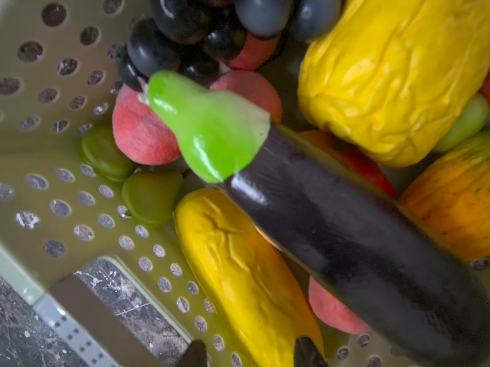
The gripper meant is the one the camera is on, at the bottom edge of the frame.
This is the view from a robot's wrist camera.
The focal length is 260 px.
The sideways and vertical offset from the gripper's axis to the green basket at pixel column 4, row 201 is 10 cm to the left and 4 cm up.
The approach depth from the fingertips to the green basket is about 4 cm.
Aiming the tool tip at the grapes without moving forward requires 1 cm to the left and 10 cm up.
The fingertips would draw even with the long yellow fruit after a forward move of 4 cm.
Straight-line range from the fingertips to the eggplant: 5 cm.
